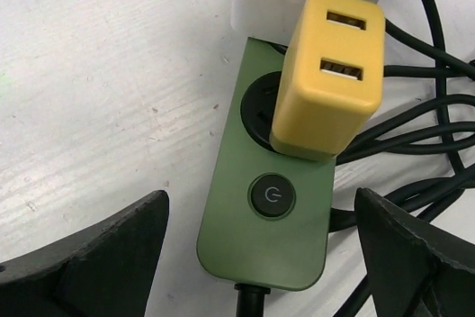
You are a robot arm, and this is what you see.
How much space is there between your fingertips and the green power strip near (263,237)?
3.0 centimeters.
